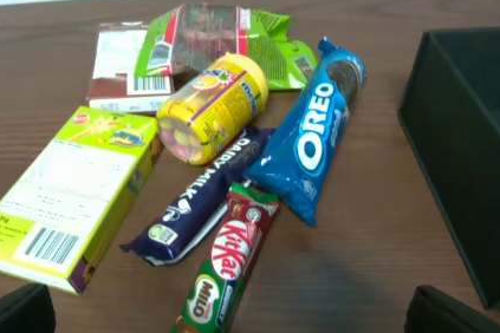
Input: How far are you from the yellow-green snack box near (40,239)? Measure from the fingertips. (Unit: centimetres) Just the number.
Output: 18.5
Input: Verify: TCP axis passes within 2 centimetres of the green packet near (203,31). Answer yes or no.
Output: no
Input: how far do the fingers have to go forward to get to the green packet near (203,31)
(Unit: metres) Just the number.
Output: 0.349
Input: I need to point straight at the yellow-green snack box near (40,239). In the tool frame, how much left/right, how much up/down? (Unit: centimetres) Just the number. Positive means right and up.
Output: -11.6, -7.2
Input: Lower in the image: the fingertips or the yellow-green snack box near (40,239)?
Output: the fingertips
